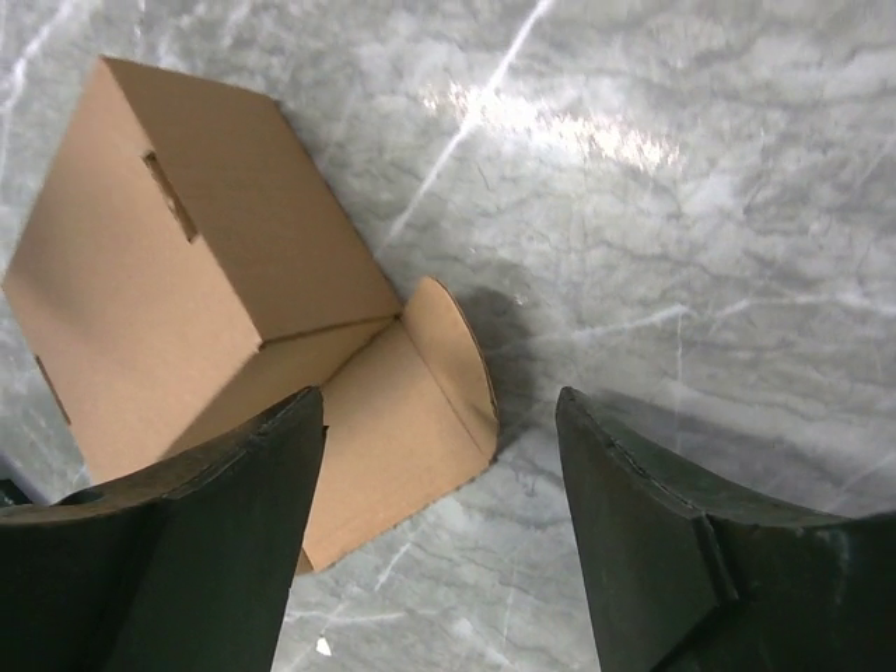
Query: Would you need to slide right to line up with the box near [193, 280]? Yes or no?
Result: No.
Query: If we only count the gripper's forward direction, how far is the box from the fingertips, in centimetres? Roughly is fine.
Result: 2
